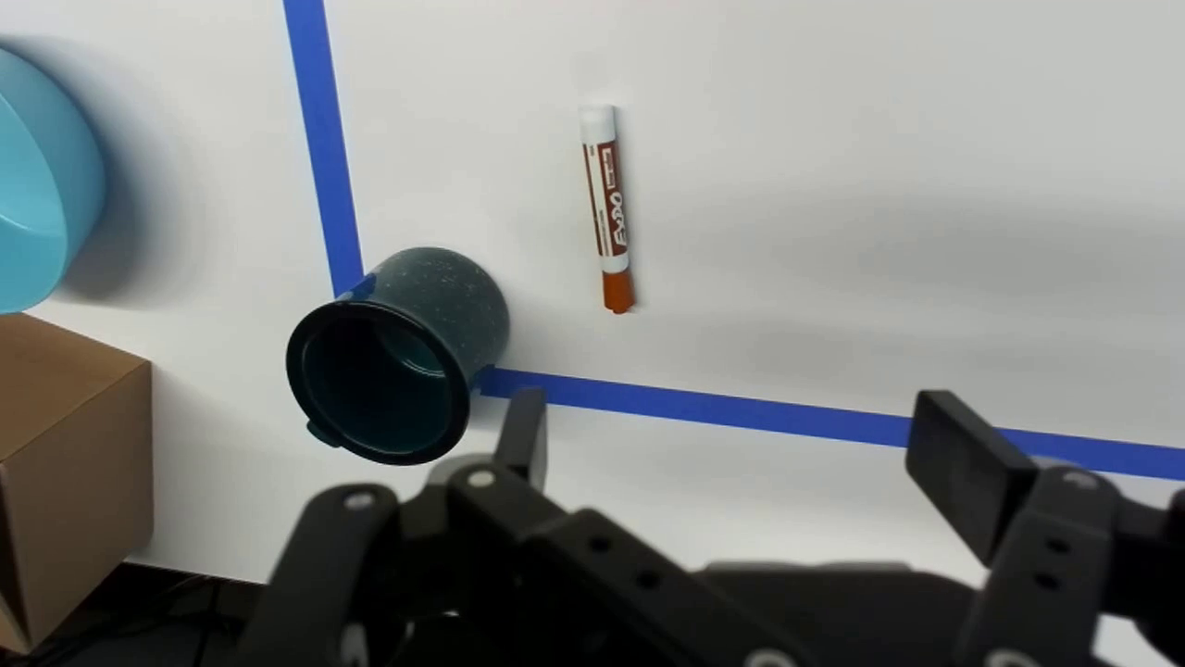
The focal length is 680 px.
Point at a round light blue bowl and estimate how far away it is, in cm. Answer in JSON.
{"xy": [79, 176], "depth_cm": 39.7}
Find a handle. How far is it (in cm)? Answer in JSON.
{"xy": [323, 433], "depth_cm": 38.7}
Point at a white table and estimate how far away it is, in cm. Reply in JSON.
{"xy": [833, 186], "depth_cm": 36.0}
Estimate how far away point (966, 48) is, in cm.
32.0
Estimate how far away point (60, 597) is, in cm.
50.6
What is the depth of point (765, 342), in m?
0.413
